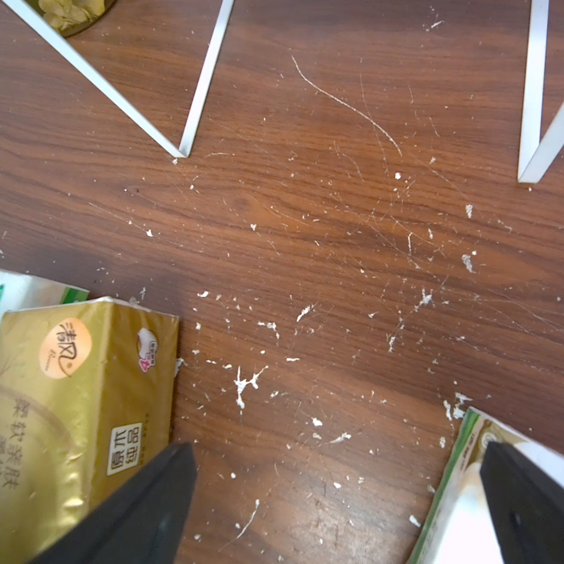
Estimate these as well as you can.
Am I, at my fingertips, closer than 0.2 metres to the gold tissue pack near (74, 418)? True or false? True
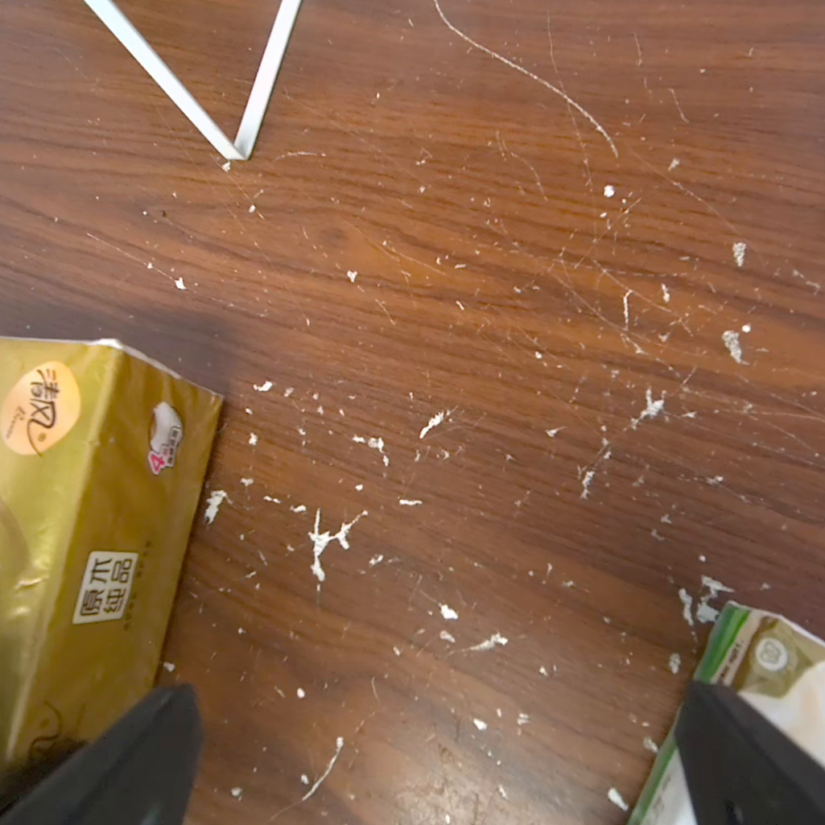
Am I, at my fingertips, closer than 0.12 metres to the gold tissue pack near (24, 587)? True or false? False
